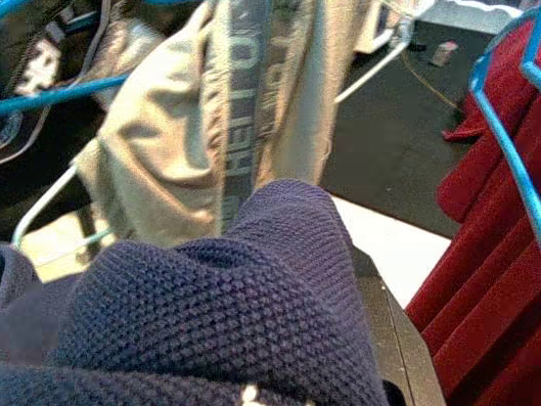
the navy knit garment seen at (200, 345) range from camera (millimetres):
56
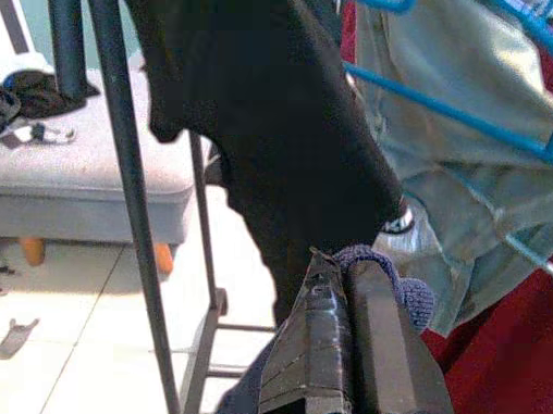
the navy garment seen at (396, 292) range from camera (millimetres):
82
